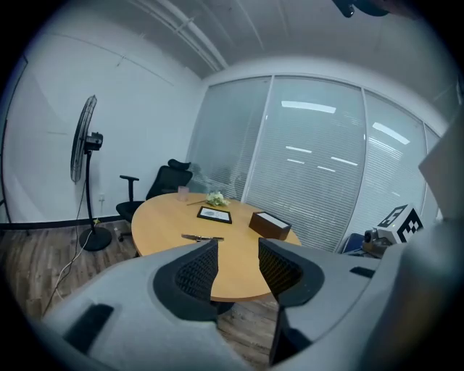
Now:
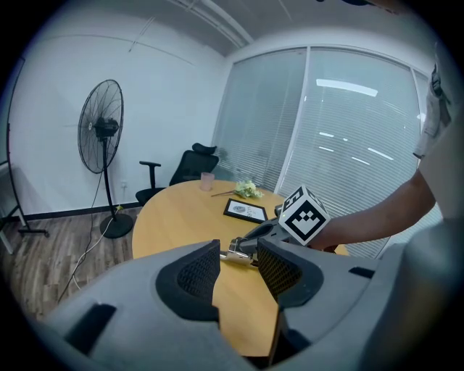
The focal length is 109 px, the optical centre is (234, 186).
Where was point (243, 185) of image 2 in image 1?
[213, 196]
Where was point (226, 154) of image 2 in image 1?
[199, 169]
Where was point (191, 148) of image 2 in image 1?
[166, 164]
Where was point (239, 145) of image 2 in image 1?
[210, 161]
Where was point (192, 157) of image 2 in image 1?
[168, 172]
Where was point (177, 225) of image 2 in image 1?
[163, 223]
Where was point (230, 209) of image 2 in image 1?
[201, 214]
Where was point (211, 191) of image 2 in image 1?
[186, 201]
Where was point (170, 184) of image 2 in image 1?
[147, 197]
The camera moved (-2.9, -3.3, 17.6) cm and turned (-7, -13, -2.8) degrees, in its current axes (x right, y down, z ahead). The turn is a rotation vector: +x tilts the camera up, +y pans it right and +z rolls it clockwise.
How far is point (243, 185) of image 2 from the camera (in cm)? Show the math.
In image 1: (213, 196)
Lens distortion: small
Corrected for the turn = (213, 196) rotated by (7, 13, 2.8) degrees = (238, 182)
Parallax in x = 238 − 243 = -5 px, too small to triangulate
Depth ≈ 70.4 cm
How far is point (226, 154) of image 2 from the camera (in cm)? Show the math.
In image 1: (199, 169)
Lens distortion: small
Corrected for the turn = (199, 169) rotated by (7, 13, 2.8) degrees = (225, 155)
Parallax in x = 225 − 226 = -1 px, too small to triangulate
Depth ≈ 140.6 cm
